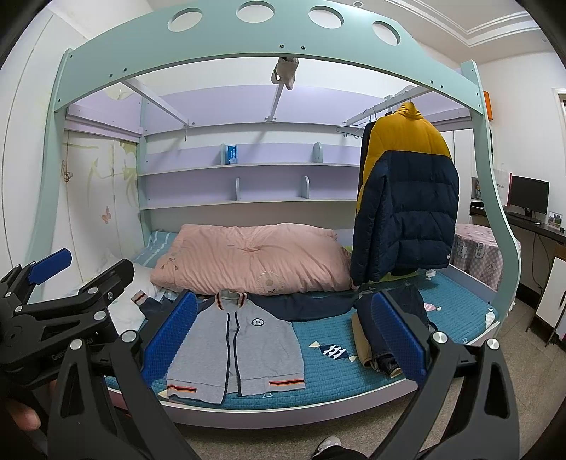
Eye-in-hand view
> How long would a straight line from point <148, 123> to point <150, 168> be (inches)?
13.9 inches
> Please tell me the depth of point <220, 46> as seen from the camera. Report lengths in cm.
45.6 centimetres
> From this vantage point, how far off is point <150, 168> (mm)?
1360 millimetres
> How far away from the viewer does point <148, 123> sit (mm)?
1252 millimetres
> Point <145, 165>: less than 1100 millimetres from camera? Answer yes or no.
no
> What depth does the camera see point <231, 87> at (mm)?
1295 millimetres
